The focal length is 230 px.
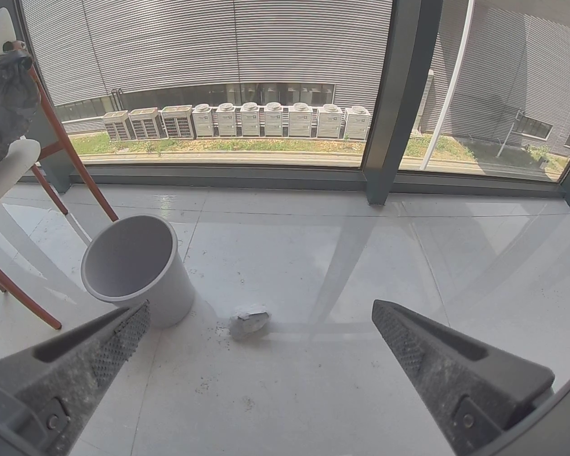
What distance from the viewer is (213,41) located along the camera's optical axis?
59.5 centimetres

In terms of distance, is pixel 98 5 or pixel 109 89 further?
pixel 109 89

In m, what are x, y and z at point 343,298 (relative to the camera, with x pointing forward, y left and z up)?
(0.664, -0.166, -0.203)

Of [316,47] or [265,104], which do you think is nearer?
[316,47]

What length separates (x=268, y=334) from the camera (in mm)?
593

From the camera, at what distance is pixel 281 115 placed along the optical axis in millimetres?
801

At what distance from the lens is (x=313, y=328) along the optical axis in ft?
1.997

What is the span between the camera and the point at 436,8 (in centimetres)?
38.3

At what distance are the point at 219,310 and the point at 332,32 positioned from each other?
0.903m

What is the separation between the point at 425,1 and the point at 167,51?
808 mm

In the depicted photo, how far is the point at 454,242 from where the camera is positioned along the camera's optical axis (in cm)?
79.9

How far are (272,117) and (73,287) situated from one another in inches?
36.65

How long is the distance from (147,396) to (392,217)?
95.7 centimetres

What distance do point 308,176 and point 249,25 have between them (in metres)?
0.590

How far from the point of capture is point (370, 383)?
20.40 inches

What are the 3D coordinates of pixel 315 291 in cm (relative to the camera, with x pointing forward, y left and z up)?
(67.7, -8.8, -18.3)

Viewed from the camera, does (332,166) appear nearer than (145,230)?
No

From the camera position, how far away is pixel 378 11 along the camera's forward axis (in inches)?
20.53

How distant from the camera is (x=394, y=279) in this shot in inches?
27.69

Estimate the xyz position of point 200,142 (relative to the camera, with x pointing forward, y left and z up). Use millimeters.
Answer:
(878, 342, 346)

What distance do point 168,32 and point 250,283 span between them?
0.858m
